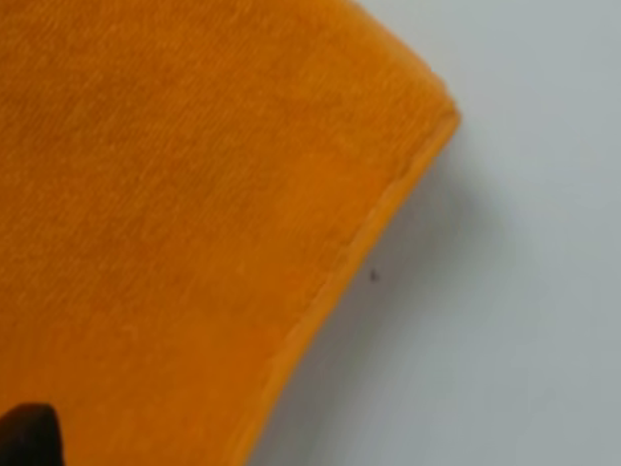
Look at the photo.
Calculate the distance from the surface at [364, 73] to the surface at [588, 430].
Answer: 6.2 inches.
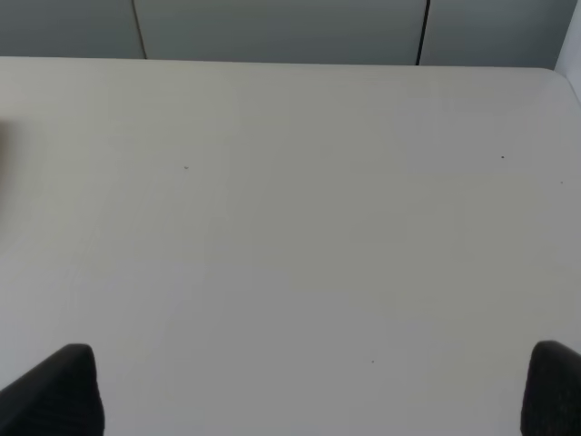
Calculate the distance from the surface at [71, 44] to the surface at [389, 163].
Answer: 19.3 inches.
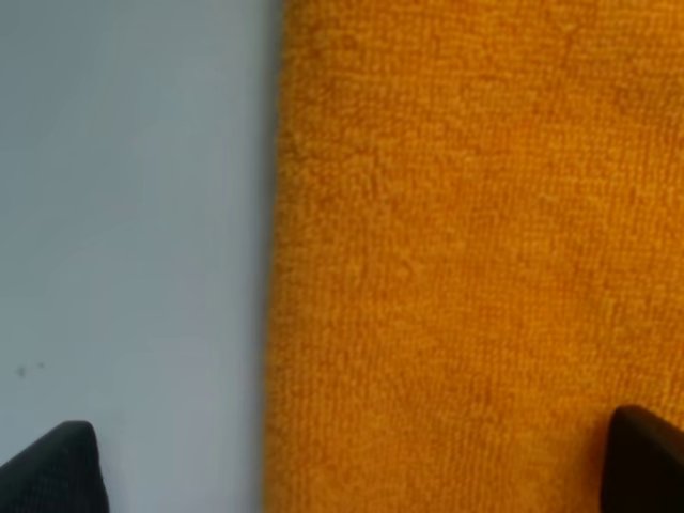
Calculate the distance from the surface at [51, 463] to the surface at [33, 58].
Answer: 2.6 inches.
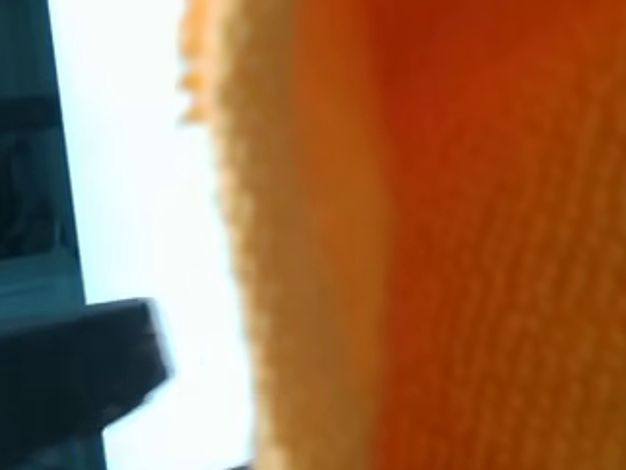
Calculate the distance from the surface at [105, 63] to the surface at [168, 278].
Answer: 3.4 inches.
